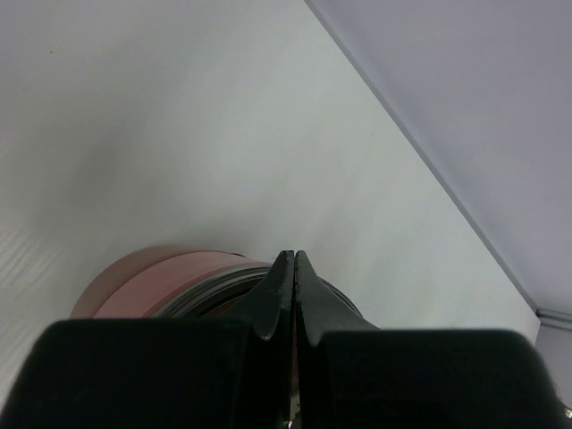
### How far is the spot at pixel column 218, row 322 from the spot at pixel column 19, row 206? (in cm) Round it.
28 centimeters

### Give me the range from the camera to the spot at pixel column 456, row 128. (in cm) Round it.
45 centimeters

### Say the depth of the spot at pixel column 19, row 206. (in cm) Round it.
24 centimeters

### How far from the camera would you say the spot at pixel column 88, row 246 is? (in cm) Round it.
27 centimeters

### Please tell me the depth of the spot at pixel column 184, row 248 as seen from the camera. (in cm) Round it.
31 centimeters

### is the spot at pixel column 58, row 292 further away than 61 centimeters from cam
no

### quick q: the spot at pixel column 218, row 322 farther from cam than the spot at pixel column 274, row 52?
no

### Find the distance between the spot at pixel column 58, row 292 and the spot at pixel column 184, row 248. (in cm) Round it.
10 centimeters

